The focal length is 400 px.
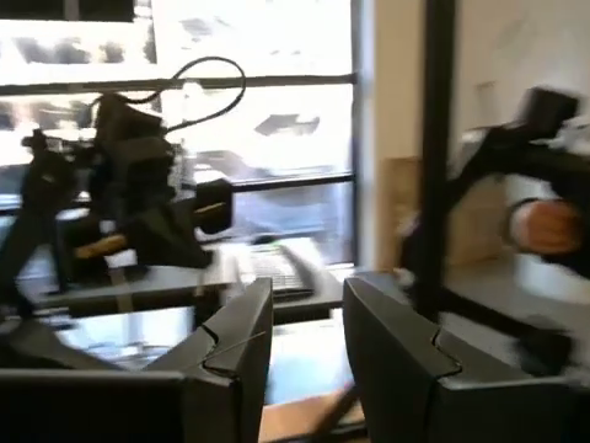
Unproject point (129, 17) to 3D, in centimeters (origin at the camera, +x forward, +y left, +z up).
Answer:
(265.3, 113.5, 139.5)

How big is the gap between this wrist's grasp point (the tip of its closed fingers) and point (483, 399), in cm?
6.5

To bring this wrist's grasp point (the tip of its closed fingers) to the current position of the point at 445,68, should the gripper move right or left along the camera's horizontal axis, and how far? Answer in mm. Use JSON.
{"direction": "right", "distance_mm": 177}

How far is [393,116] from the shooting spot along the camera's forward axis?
11.155ft

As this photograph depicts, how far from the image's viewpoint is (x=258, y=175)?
136.18 inches

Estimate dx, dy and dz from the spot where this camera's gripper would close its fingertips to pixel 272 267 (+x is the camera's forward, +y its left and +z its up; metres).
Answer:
(1.112, 0.075, -0.122)

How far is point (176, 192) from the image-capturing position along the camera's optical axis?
421 mm

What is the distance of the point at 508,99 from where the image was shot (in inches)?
139.48

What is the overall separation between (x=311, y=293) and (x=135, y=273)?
0.477 metres

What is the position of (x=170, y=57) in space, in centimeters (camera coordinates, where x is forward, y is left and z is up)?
(300.1, 96.2, 126.1)

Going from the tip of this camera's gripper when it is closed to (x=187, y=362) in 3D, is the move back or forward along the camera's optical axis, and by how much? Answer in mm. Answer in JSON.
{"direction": "back", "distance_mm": 49}

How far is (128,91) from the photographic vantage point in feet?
9.541

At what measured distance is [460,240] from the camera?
3.774m

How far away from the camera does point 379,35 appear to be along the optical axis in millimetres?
3218

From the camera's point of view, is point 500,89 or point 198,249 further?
point 500,89

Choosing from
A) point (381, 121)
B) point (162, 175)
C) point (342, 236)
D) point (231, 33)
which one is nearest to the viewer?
point (162, 175)

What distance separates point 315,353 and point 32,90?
263.1cm

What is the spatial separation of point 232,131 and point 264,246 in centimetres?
209.2

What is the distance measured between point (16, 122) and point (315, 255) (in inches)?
101.19

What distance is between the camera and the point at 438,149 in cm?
51.6

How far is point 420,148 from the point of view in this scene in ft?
1.711

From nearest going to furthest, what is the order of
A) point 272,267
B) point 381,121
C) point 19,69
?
point 272,267
point 19,69
point 381,121

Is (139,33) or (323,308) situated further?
(139,33)

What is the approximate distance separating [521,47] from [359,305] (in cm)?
399.7

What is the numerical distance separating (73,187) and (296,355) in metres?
2.126

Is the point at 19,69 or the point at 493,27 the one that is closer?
the point at 19,69

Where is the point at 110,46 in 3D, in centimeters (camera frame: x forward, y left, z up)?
(278.4, 133.7, 126.5)
